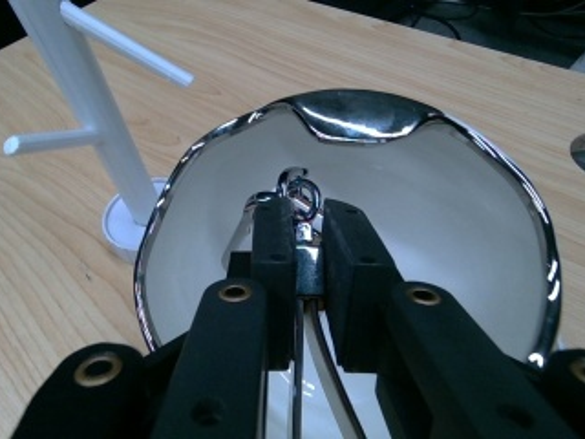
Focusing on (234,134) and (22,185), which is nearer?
(234,134)

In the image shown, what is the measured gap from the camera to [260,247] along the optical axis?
86mm

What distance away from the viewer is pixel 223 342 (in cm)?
6.0

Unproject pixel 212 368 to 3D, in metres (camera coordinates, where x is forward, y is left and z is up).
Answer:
(0.055, 0.011, -0.021)

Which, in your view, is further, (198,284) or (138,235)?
(138,235)

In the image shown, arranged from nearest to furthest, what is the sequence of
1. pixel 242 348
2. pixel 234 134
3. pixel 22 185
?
pixel 242 348 < pixel 234 134 < pixel 22 185

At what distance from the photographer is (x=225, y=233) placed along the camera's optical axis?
18.5 cm

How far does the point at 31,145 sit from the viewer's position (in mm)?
145

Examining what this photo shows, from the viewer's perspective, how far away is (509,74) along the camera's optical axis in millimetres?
325

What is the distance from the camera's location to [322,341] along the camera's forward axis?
0.318ft

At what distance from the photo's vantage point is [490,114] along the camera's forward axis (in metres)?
0.30

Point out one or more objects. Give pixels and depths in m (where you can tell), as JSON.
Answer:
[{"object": "small silvery clasp", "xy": [298, 196]}, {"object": "shiny metal bowl", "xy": [472, 220], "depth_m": 0.148}]

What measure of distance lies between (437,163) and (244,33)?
314 millimetres

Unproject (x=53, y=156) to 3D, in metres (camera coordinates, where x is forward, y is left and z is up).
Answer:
(0.305, 0.189, 0.050)

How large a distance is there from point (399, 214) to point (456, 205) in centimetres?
2.5

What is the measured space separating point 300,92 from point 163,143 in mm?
120

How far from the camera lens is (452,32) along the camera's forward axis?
4.801 feet

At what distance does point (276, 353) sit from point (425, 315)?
0.03 metres
